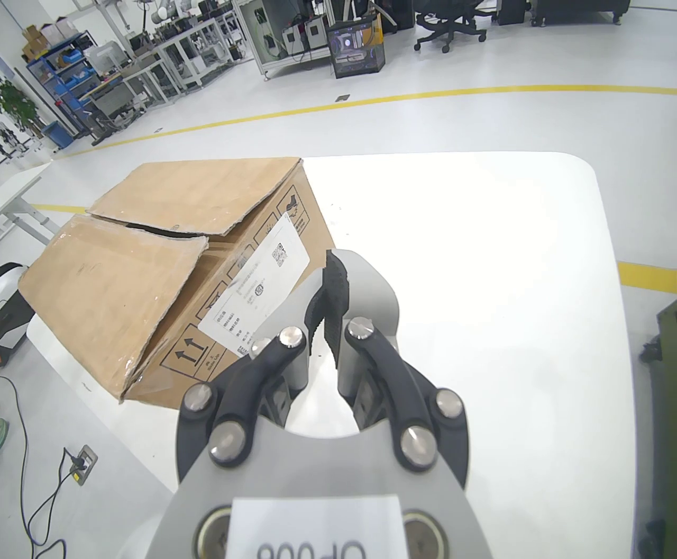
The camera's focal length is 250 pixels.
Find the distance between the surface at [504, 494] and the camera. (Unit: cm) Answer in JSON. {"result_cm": 18.4}
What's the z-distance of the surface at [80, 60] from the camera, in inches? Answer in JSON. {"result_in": 145.2}
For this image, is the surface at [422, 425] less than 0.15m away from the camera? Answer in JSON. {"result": true}
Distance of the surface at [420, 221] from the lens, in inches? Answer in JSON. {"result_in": 14.4}
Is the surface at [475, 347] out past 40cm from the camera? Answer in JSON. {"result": false}
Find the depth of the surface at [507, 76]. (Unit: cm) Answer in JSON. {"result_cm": 162.6}
